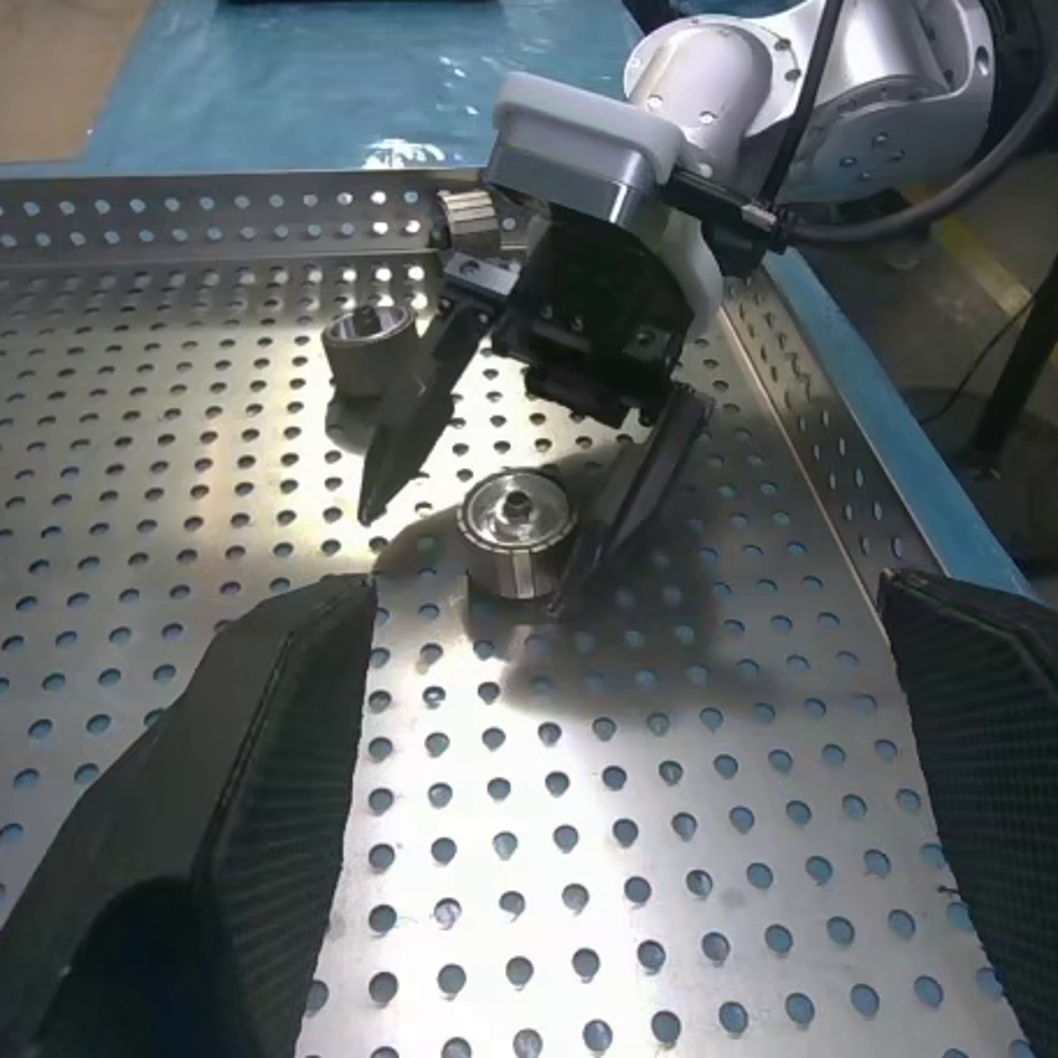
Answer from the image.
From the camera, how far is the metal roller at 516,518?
Approximately 26.5 cm.

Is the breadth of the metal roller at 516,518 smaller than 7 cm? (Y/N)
Y

